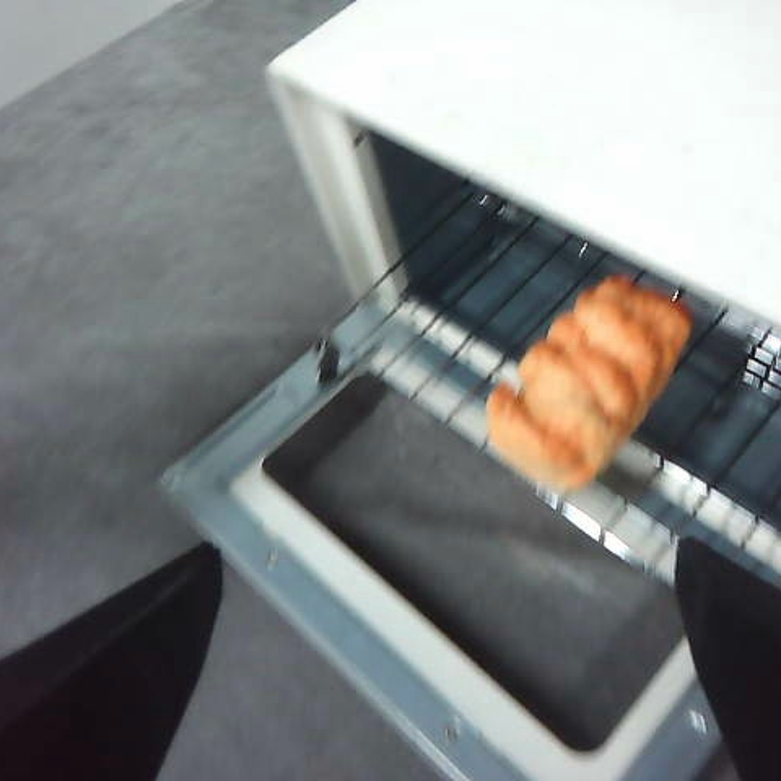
The TCP, moving up or down in the tool frame to center on the oven, needs to go 6.9 inches down.
Depth-wise, along the approach, the oven lies in front of the fingers by 8.3 inches.
The side offset from the fingertips to the bread at (602, 365) works out to 2.6 inches right.
The left/right gap between the gripper fingers and the oven measures 1.0 inches right.
